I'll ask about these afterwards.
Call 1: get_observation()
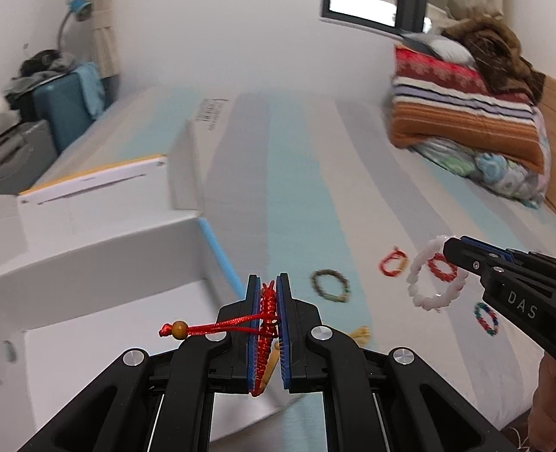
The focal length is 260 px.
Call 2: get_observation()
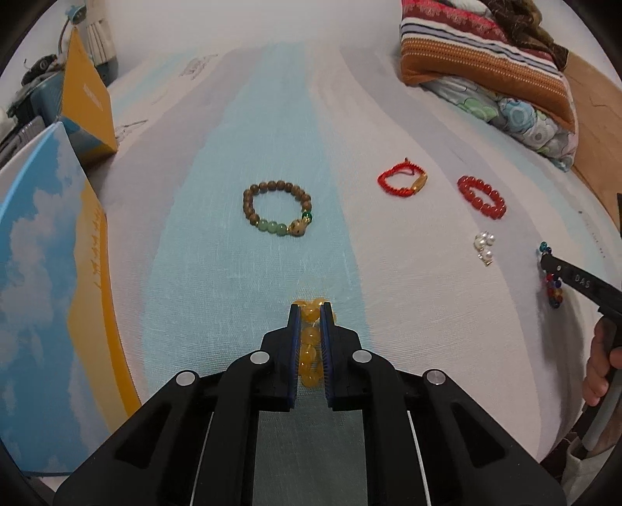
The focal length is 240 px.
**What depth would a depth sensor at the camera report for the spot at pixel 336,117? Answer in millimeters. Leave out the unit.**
330

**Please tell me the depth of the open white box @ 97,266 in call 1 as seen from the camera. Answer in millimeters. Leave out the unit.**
263

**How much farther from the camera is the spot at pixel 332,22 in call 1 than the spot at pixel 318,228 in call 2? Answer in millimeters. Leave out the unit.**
742

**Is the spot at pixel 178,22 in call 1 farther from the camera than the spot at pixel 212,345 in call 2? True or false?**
true

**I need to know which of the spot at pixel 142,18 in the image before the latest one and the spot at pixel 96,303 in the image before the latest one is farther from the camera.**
spot at pixel 142,18 in the image before the latest one

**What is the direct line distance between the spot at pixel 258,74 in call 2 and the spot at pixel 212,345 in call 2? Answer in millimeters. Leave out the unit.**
667

